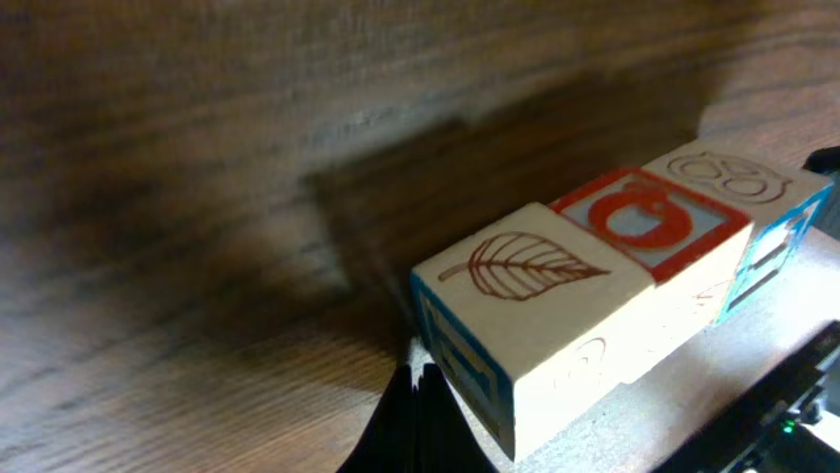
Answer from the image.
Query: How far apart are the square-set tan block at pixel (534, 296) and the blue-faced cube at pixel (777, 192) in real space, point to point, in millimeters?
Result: 68 millimeters
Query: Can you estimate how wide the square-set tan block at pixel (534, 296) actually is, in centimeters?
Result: 4.0 centimeters
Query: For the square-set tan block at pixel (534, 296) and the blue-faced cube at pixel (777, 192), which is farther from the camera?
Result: The blue-faced cube
